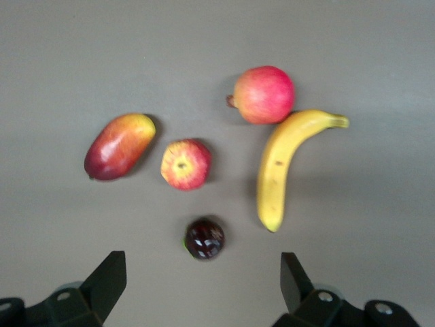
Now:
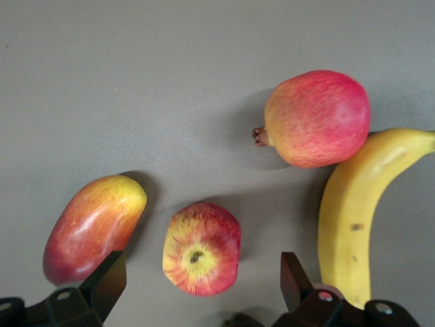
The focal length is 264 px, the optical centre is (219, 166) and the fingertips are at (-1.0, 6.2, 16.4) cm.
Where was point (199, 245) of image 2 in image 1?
[184, 158]
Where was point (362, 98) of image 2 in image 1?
[287, 85]
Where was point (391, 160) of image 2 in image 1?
[305, 127]
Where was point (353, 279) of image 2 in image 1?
[273, 195]
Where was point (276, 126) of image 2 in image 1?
[239, 94]
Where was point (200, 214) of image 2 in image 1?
[188, 141]
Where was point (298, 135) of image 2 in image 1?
[249, 101]
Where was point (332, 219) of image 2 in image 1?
[266, 158]
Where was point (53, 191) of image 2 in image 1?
[93, 119]
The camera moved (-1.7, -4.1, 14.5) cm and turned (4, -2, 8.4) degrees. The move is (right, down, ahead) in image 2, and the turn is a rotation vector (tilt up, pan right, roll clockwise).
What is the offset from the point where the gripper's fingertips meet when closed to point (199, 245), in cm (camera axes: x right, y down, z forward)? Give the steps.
Match in image 1: (184, 158)
Lens distortion: small
With the camera's turn undone = (184, 158) rotated by (-4, 2, -8.4) degrees = (194, 181)
Disparity in y = 181 - 245 = -64 px
Pixels from centre = 181 - 166 = 15 px
Depth = (focal length · move down - pixels from centre · move ahead) / disparity = (264 · (-4.1) - 15 · 14.5) / (-64) = (-1082.4 - 217.5) / (-64) = -1299.9 / (-64) = 20.3 cm
Right of the camera = (x - centre x) · depth / focal length = (199 - 219) · 20.3 / 264 = -1.5 cm
Down from the camera = (y - centre y) · depth / focal length = (245 - 166) · 20.3 / 264 = 6.1 cm
Offset = (right, down, depth) - fingertips = (-1.5, 6.1, 20.3) - (-1.0, 6.2, 16.4) = (-0.5, -0.1, 3.9) cm
Between the fingers? no
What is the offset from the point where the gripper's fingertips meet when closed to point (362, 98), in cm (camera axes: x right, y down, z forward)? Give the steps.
Match in image 1: (287, 85)
Lens distortion: small
With the camera's turn undone = (287, 85) rotated by (-4, 2, -8.4) degrees = (284, 95)
Disparity in x = 284 - 362 = -78 px
Pixels from centre = 284 - 219 = 65 px
Depth = (focal length · move right - pixels from centre · move ahead) / disparity = (264 · (-1.7) - 65 · 14.5) / (-78) = (-448.8 - 942.5) / (-78) = -1391.3 / (-78) = 17.8 cm
Right of the camera = (x - centre x) · depth / focal length = (362 - 219) · 17.8 / 264 = 9.6 cm
Down from the camera = (y - centre y) · depth / focal length = (98 - 166) · 17.8 / 264 = -4.6 cm
Offset = (right, down, depth) - fingertips = (9.6, -4.6, 17.8) - (-1.0, 6.2, 16.4) = (10.6, -10.8, 1.4) cm
Between the fingers? no
